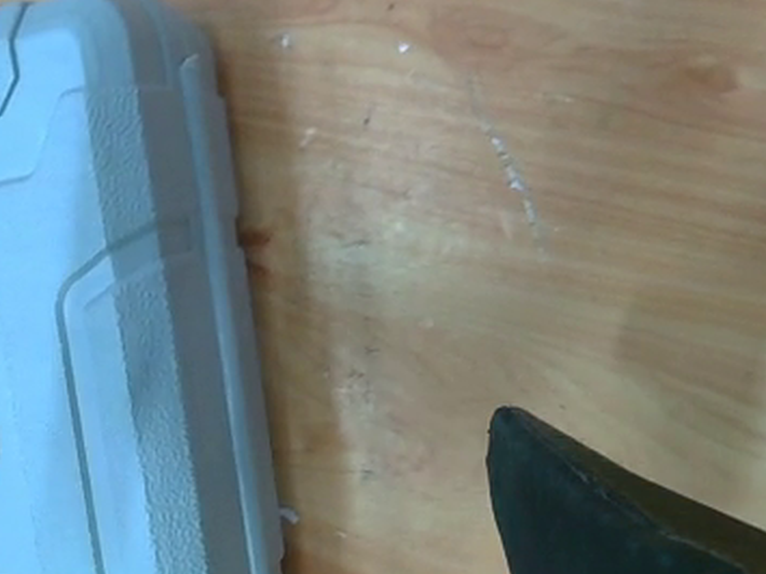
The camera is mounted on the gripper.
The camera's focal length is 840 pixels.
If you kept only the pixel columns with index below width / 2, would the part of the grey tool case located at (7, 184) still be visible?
yes
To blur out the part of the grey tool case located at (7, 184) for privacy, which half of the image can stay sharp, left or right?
right
